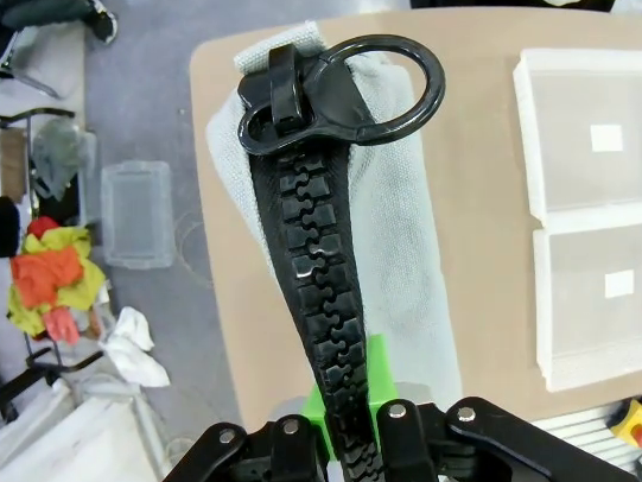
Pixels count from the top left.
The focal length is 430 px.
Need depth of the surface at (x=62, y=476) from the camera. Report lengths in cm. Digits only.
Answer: 109
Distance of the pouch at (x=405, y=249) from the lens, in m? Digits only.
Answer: 0.17
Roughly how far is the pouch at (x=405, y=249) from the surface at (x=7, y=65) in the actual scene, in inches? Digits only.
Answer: 69
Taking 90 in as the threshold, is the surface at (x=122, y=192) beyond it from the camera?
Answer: no
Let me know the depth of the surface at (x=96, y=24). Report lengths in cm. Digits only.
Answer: 135
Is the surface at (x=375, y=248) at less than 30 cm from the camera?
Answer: yes
